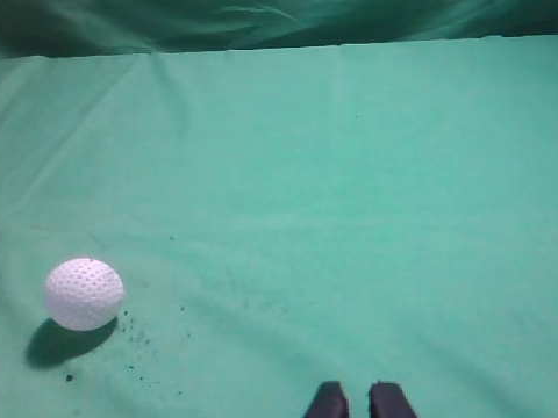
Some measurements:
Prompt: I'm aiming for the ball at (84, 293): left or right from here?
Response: left

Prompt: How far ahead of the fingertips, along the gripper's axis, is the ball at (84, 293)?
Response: 16.4 centimeters

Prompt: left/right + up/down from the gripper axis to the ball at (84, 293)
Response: left: 13.4 centimeters, down: 6.5 centimeters

